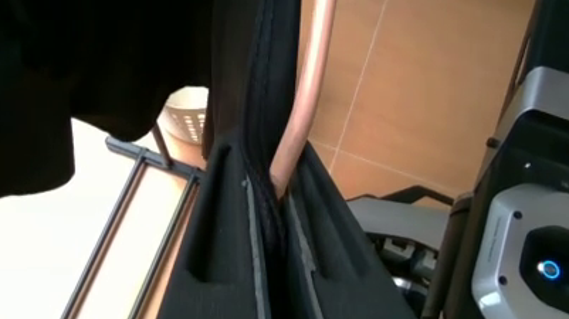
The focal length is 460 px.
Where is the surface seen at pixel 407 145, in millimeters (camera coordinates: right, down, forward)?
(371, -43, 1453)

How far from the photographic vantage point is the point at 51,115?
0.51 metres

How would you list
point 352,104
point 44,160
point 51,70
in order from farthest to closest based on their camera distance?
point 352,104
point 44,160
point 51,70

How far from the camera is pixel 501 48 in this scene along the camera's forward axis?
1.60 meters

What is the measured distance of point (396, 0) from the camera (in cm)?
164.6

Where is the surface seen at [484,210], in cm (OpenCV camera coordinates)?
(18.9, 4.9, 46.1)

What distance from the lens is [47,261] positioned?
1.22 meters

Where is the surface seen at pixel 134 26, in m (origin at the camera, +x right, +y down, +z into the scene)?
(-0.161, -0.143, 0.472)

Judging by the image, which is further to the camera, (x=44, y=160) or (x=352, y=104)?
(x=352, y=104)

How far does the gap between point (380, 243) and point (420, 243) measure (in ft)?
0.30

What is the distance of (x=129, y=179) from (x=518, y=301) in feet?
3.67

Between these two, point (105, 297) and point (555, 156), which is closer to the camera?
point (555, 156)

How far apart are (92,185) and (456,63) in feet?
4.01

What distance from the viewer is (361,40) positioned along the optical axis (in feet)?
5.18

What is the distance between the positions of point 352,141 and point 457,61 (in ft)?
1.51

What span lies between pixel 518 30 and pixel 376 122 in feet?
1.99

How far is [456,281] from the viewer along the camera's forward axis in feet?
1.52

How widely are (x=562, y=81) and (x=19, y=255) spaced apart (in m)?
1.31

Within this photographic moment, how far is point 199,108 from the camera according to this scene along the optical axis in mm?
1061

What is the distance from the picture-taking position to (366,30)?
1594 mm

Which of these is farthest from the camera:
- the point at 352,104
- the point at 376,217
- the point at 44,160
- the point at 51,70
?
the point at 352,104

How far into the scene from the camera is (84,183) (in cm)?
130.4

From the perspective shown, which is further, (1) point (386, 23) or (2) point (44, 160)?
(1) point (386, 23)
